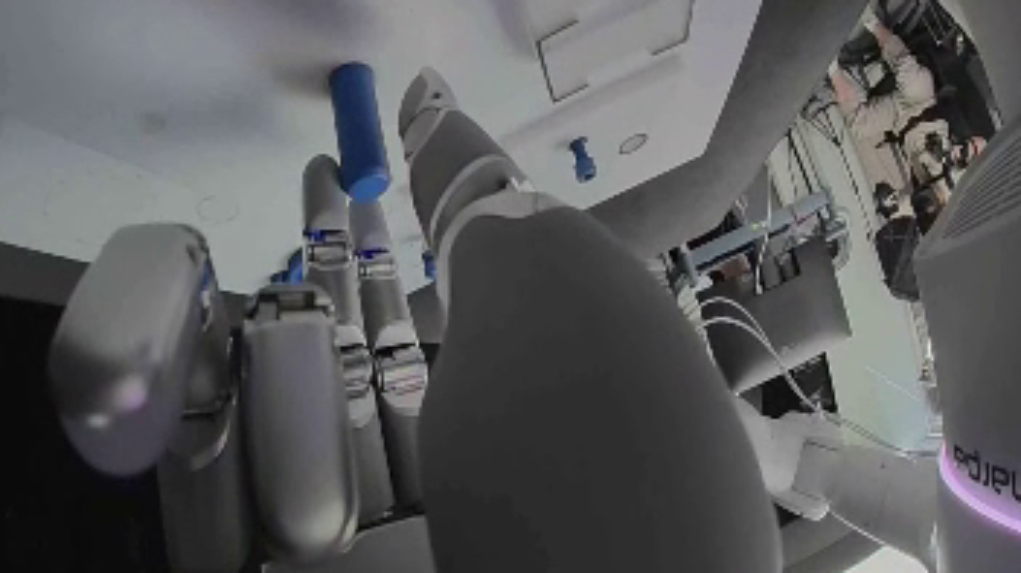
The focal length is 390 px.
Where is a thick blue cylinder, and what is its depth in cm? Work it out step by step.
Pixel: (353, 88)
Endpoints: (352, 64), (368, 200)
Size in the image = sqrt((368 - 352)^2 + (200 - 64)^2) = 137 px
True size ≈ 4.1 cm
Distance = focal length * true size / size in the image = 390 * 4.1 / 137 = 11.7 cm
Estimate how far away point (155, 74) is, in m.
0.101
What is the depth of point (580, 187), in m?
0.294
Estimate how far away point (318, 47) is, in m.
0.125
